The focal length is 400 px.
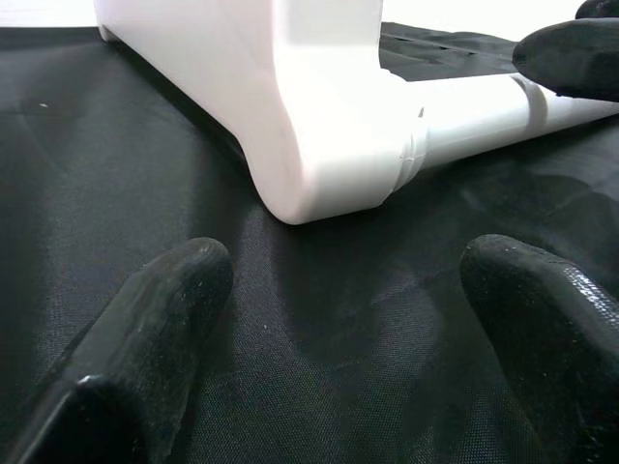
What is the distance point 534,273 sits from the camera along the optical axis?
0.075m

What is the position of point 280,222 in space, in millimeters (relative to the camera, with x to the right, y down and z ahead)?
(-12, -3, 155)

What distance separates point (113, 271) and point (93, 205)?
40mm

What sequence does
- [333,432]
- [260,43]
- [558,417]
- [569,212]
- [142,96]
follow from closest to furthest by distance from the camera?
[558,417] < [333,432] < [260,43] < [569,212] < [142,96]

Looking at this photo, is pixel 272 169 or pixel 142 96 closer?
pixel 272 169

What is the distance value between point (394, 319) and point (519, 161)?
15.1 cm

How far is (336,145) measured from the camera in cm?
12.7

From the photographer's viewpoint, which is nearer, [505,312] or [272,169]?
[505,312]

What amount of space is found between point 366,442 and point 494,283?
50 mm

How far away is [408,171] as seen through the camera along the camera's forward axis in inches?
6.00

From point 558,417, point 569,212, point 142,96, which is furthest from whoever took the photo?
point 142,96

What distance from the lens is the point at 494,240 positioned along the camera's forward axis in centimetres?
9.0

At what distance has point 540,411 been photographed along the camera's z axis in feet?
0.231

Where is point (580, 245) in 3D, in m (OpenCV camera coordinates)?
(0.119, 0.006, 0.173)

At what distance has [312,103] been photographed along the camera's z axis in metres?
0.128

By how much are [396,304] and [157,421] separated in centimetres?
8.6

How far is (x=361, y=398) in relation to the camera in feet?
0.346

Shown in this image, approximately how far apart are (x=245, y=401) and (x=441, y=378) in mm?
55

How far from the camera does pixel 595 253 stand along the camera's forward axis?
0.169 m

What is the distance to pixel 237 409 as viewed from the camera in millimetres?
99

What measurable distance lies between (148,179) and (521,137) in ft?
0.646

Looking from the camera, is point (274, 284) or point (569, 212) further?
point (569, 212)

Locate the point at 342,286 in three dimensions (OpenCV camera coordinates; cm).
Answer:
(1.0, 1.9, 13.5)
